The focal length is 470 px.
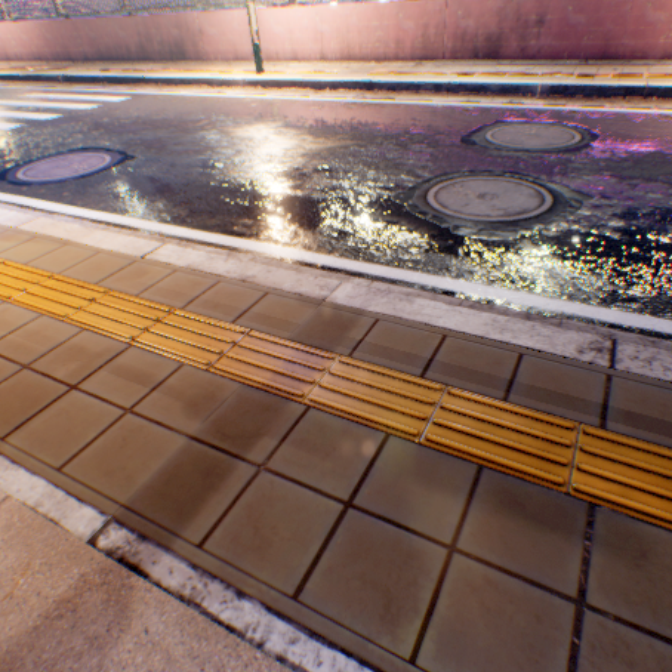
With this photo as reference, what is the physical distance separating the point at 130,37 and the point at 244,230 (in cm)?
1179

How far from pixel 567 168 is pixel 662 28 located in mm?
5169

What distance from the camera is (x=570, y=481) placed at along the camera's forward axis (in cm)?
154

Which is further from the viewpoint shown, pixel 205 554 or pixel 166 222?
pixel 166 222

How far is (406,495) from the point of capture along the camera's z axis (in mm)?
1549

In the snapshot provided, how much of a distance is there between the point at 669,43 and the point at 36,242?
938 centimetres

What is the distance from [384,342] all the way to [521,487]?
2.96 ft

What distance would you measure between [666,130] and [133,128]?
23.6 feet

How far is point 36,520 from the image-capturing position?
1576 mm

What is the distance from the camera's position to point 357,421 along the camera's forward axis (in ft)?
5.99

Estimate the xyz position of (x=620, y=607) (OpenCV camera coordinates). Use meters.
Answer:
(0.75, 0.71, 1.23)

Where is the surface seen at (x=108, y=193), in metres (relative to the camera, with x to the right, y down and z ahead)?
(-2.32, -1.46, 4.88)

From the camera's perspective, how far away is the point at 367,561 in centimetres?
138

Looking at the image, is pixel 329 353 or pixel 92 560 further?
pixel 329 353

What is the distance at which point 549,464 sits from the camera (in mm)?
1604

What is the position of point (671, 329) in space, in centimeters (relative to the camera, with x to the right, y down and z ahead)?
(177, -4, 248)

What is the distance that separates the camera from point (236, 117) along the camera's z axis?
7434 mm

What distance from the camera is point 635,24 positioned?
755 cm

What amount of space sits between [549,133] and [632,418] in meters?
4.91

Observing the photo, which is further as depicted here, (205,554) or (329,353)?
(329,353)

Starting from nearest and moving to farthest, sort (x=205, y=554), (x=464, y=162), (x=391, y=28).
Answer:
1. (x=205, y=554)
2. (x=464, y=162)
3. (x=391, y=28)

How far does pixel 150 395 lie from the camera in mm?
2027

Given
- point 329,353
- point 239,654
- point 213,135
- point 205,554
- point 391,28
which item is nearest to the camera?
point 239,654
